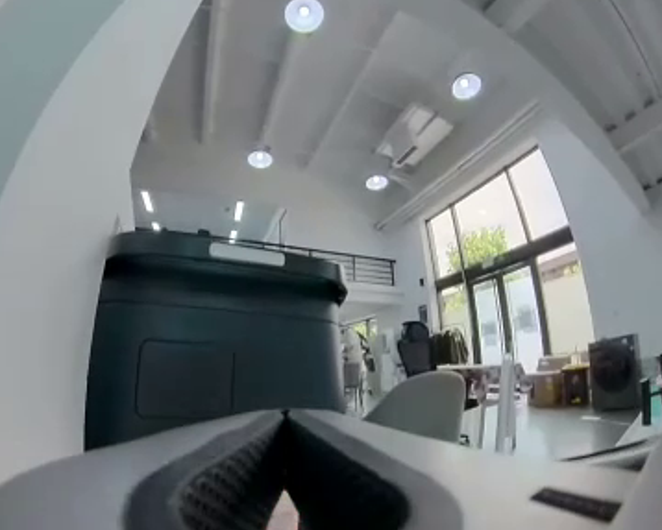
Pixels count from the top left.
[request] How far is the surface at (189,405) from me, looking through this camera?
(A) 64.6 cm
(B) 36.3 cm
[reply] B
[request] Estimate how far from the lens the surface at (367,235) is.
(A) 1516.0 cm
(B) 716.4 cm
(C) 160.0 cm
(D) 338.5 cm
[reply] B
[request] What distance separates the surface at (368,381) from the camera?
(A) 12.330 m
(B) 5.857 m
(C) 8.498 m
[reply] B
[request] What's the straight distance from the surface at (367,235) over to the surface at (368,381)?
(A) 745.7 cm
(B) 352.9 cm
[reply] B
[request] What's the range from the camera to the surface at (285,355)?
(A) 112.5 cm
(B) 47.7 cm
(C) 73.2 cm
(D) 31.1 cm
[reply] B
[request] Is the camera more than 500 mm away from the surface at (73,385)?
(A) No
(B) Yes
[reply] A
